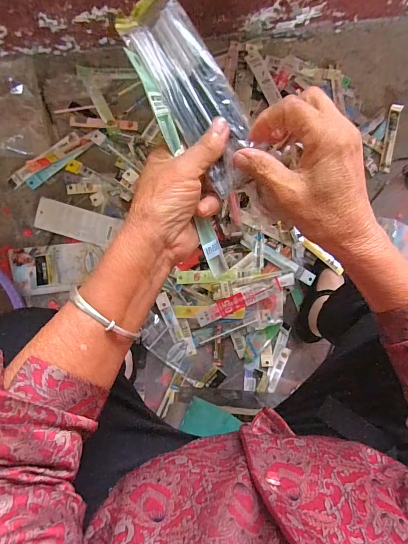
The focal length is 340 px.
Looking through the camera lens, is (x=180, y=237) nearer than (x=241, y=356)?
Yes

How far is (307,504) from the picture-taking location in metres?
0.202

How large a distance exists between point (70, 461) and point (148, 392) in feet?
1.606

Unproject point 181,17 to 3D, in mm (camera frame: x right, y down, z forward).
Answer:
(-16, -190, 269)

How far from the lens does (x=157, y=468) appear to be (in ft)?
0.820

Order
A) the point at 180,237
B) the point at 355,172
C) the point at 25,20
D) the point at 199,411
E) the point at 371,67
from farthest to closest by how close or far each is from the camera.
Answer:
1. the point at 371,67
2. the point at 25,20
3. the point at 199,411
4. the point at 180,237
5. the point at 355,172

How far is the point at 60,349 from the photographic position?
0.771 ft

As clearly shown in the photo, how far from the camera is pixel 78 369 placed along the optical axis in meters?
0.236

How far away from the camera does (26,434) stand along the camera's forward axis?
217mm

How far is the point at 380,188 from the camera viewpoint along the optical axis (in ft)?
2.626

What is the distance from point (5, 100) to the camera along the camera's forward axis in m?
0.765

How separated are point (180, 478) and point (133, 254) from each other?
0.549ft

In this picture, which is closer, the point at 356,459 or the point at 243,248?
the point at 356,459

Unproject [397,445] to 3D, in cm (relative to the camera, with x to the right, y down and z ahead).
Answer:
(19.1, 17.1, 31.2)

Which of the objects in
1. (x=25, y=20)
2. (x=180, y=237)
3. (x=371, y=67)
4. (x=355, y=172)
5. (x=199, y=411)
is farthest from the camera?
(x=371, y=67)

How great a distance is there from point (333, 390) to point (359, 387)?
0.029 m

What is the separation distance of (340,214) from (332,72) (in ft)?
2.497

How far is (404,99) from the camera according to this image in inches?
32.75

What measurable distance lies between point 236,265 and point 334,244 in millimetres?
476

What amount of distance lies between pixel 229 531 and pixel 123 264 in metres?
0.178

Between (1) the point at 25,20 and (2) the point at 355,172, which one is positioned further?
(1) the point at 25,20

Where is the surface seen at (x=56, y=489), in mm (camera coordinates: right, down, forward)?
(-101, 150, 223)

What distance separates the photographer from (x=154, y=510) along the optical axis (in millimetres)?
207
